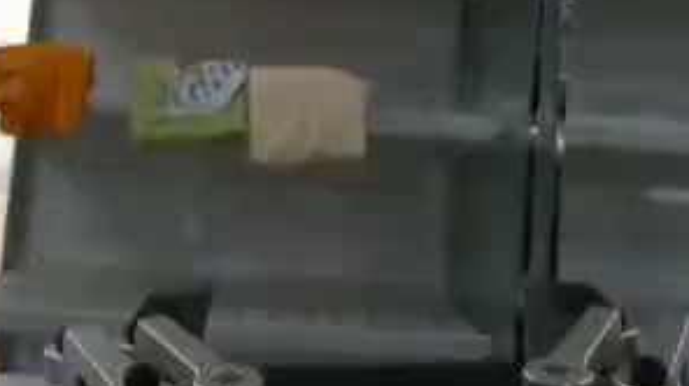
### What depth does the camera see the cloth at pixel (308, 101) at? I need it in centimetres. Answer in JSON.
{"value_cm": 125.8}

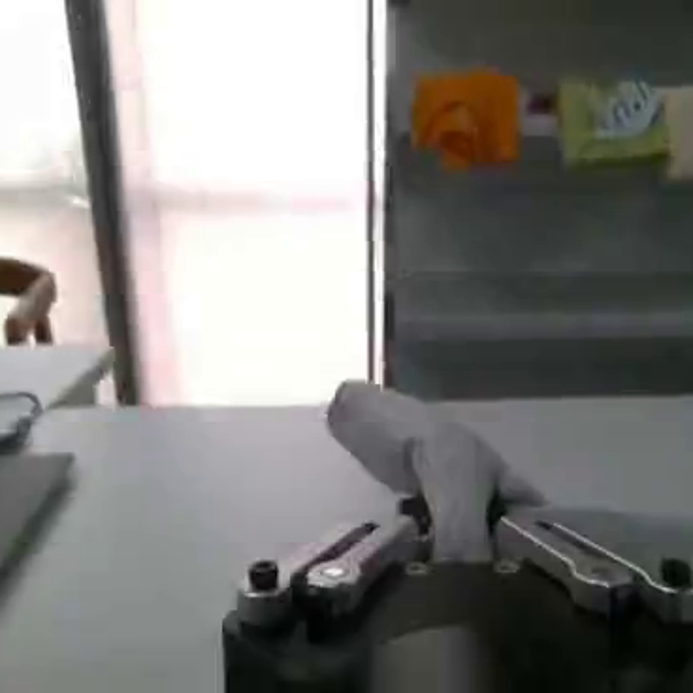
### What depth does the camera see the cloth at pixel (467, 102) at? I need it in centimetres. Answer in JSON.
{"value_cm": 103.2}

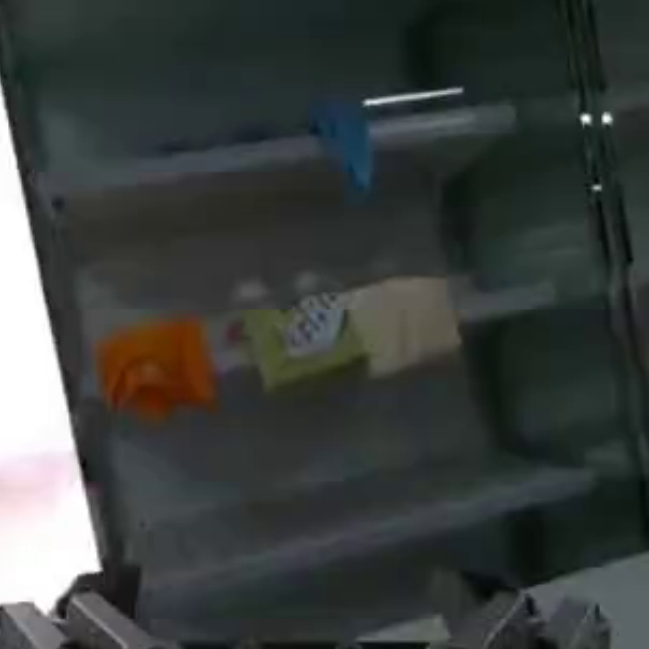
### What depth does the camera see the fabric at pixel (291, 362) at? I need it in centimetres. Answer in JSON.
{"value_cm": 121.1}

